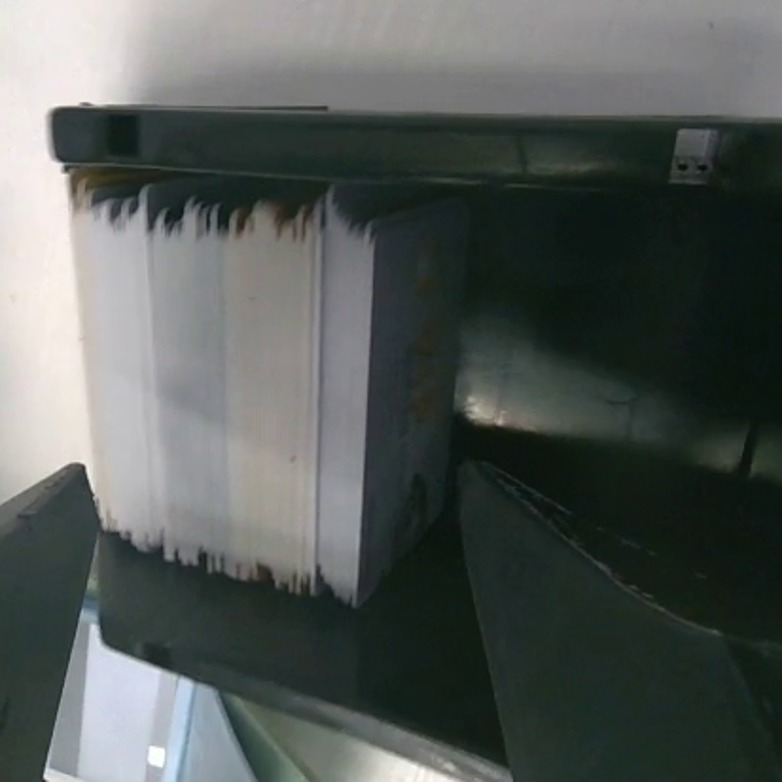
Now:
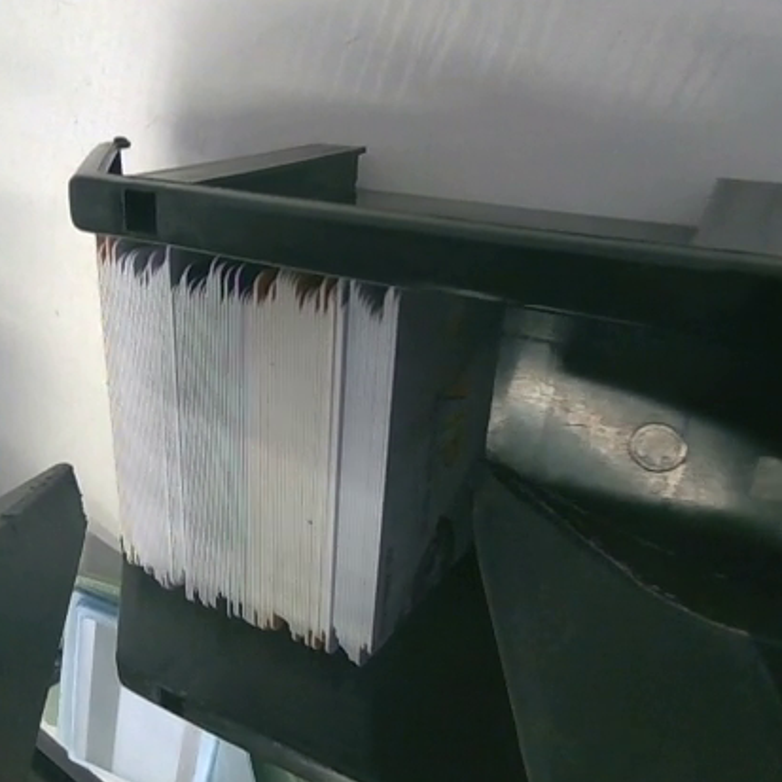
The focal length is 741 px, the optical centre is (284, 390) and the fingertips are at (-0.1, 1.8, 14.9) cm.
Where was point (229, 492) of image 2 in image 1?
[208, 438]
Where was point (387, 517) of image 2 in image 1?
[369, 453]
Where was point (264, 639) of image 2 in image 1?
[247, 590]
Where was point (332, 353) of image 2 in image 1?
[311, 280]
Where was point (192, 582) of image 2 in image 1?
[171, 541]
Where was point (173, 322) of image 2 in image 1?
[149, 266]
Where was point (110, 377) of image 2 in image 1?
[86, 332]
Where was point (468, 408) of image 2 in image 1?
[436, 368]
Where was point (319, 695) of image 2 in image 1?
[306, 637]
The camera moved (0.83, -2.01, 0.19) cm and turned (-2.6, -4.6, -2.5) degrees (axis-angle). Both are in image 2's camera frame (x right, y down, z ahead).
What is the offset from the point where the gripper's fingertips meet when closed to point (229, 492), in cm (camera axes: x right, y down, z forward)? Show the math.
In image 1: (208, 438)
Lens distortion: small
With the camera's turn undone = (208, 438) rotated by (2.6, 4.6, 2.5) degrees = (267, 402)
Shift in y = 402 - 492 = -90 px
Pixels from centre = 402 - 390 = 12 px
Depth = (focal length · move down - pixels from centre · move ahead) / shift = (741 · (-2.01) - 12 · 0.19) / (-90) = (-1489.41 - 2.28) / (-90) = -1491.69 / (-90) = 16.6 cm
Right of the camera = (x - centre x) · depth / focal length = (229 - 284) · 16.6 / 741 = -1.2 cm
Down from the camera = (y - centre y) · depth / focal length = (492 - 390) · 16.6 / 741 = 2.3 cm
Offset = (right, down, depth) - fingertips = (-1.2, 2.3, 16.6) - (-0.1, 1.8, 14.9) = (-1.1, 0.5, 1.7) cm
Between the fingers? maybe
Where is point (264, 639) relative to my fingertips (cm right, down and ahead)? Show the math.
In image 1: (247, 590)
Lens distortion: small
With the camera's turn undone = (247, 590) rotated by (2.6, 4.6, 2.5) degrees = (299, 554)
Shift in y = 554 - 639 = -85 px
Pixels from centre = 554 - 390 = 164 px
Depth = (focal length · move down - pixels from centre · move ahead) / shift = (741 · (-2.01) - 164 · 0.19) / (-85) = (-1489.41 - 31.16) / (-85) = -1520.57 / (-85) = 17.9 cm
Right of the camera = (x - centre x) · depth / focal length = (264 - 284) · 17.9 / 741 = -0.5 cm
Down from the camera = (y - centre y) · depth / focal length = (639 - 390) · 17.9 / 741 = 6.0 cm
Offset = (right, down, depth) - fingertips = (-0.5, 6.0, 17.9) - (-0.1, 1.8, 14.9) = (-0.4, 4.2, 3.0) cm
Between the fingers? no
